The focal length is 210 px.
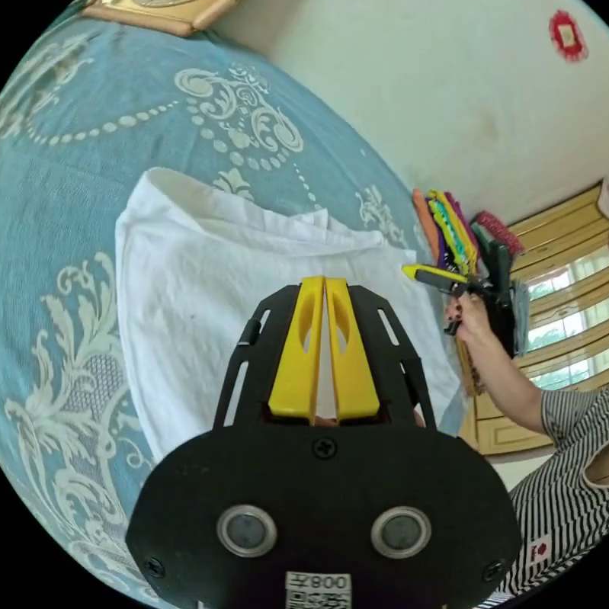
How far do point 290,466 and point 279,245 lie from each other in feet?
0.819

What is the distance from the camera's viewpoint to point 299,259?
28.2 cm

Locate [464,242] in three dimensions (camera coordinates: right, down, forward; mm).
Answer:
(836, -313, 893)

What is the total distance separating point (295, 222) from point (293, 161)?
7.08 inches

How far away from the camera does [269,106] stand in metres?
0.361

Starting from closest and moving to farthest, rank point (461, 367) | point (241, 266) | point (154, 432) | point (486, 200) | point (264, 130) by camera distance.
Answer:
point (154, 432)
point (241, 266)
point (264, 130)
point (461, 367)
point (486, 200)

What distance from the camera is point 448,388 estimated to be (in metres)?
0.554

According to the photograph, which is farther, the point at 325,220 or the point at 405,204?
the point at 405,204

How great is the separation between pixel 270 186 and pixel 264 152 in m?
0.081

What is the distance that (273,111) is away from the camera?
365 mm

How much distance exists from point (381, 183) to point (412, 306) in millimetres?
511

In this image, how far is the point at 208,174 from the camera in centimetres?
23.4

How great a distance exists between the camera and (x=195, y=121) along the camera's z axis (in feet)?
0.748

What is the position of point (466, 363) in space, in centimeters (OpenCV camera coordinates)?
(73.8, 28.7, 79.1)

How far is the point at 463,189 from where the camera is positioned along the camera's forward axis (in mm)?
1091

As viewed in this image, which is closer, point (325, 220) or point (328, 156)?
point (325, 220)

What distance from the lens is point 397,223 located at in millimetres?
703

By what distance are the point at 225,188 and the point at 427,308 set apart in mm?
667

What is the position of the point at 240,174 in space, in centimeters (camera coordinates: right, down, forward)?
(-9.8, -18.9, 27.2)

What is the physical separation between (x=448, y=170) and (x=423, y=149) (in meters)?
0.279

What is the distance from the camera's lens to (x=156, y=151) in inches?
7.28

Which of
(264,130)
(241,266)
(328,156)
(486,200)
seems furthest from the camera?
(486,200)

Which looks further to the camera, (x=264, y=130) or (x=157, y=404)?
(x=264, y=130)
